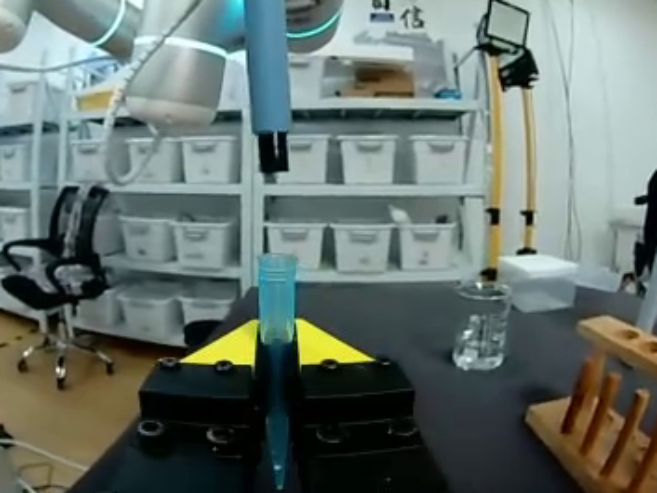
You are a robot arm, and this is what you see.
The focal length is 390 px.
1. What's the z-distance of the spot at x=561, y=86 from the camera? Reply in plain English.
Its depth is about 2.21 m.
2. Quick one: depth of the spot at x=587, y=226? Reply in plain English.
It's roughly 2.32 m from the lens.
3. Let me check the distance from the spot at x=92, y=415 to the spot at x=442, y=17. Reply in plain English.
Roughly 2.92 m in a straight line.
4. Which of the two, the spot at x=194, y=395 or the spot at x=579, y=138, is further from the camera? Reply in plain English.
That's the spot at x=579, y=138.
